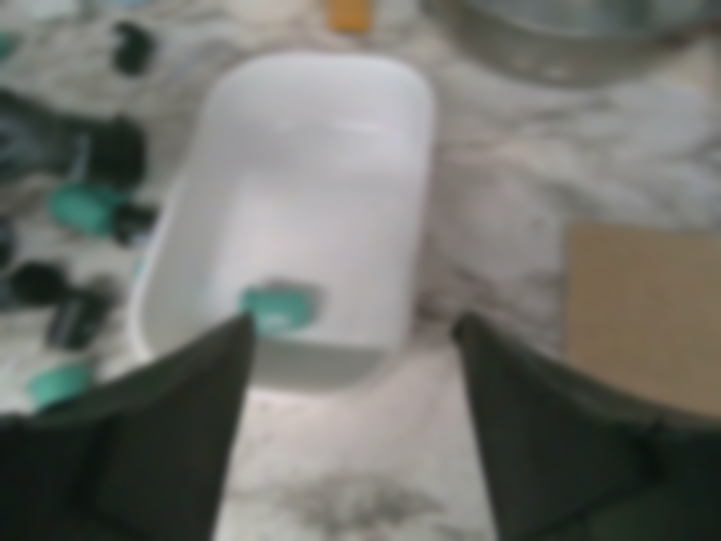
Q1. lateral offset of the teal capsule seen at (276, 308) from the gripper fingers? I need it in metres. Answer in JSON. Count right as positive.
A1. {"right_m": -0.049}

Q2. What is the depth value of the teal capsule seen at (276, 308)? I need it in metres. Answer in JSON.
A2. {"answer_m": 0.281}

